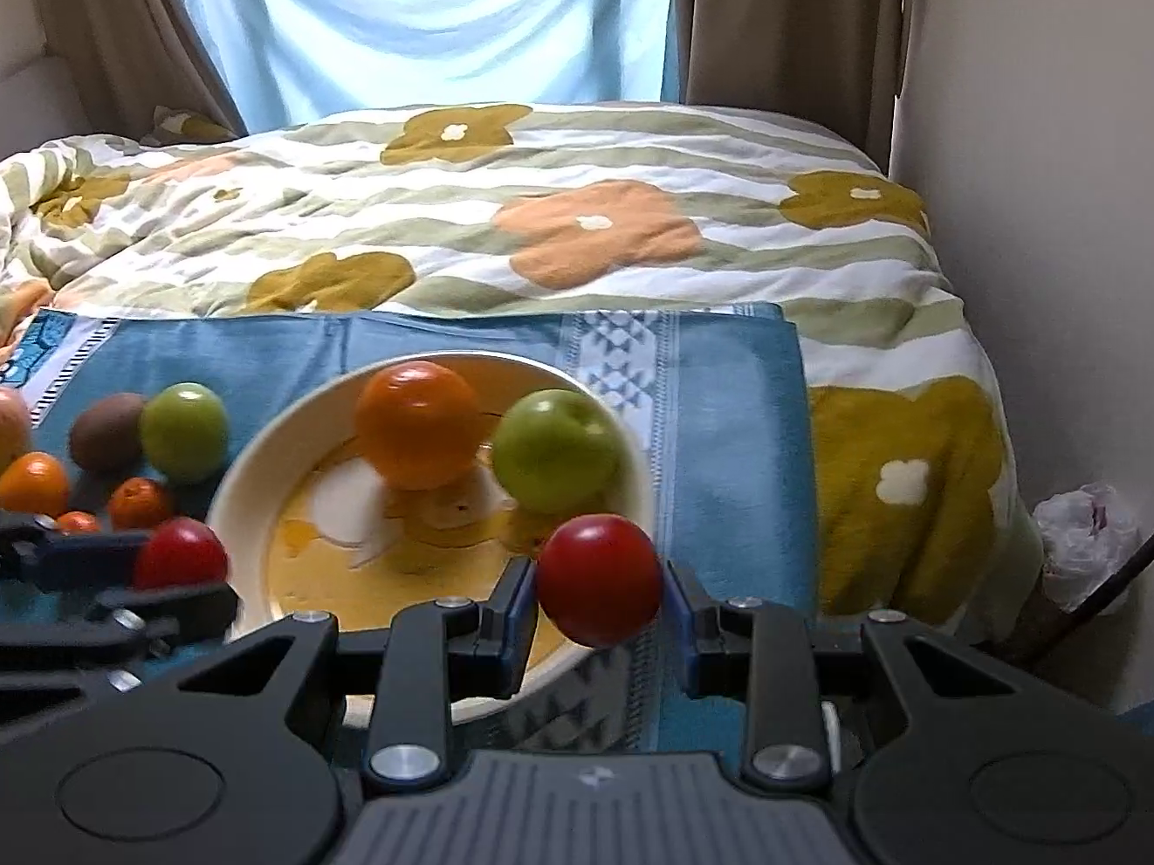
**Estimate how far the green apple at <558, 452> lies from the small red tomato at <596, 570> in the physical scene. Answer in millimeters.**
143 mm

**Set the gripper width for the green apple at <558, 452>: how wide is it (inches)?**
2.2 in

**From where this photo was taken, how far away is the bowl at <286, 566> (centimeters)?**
27.9 cm

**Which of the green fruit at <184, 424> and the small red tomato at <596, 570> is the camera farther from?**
the green fruit

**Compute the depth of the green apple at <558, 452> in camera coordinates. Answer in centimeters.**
27.2 cm

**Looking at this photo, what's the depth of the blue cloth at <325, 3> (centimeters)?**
133.4 cm

